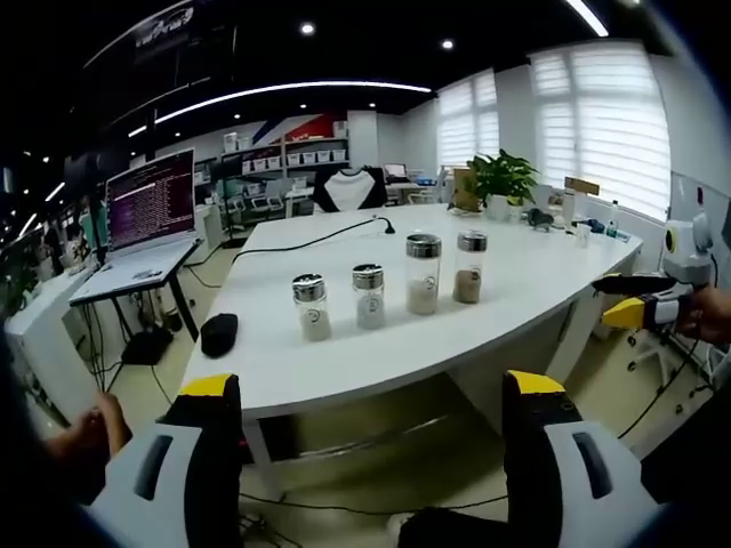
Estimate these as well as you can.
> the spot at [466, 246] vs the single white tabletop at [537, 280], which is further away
the single white tabletop at [537, 280]
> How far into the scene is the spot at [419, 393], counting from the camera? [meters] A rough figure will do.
1.07 meters
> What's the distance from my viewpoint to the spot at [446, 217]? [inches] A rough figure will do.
44 inches
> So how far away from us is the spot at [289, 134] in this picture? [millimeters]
4506 millimeters
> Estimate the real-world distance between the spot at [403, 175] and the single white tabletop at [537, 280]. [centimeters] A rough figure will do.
349 centimeters
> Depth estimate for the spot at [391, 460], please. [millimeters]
737 millimeters
